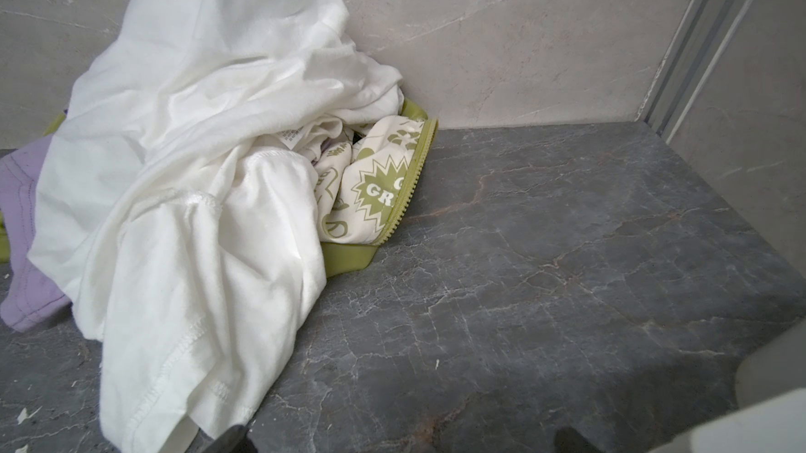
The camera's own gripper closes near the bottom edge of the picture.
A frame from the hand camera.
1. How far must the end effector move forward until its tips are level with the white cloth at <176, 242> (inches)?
3.4
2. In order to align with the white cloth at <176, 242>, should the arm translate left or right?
left
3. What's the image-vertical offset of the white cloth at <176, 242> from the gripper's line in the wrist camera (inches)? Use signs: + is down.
-1.0
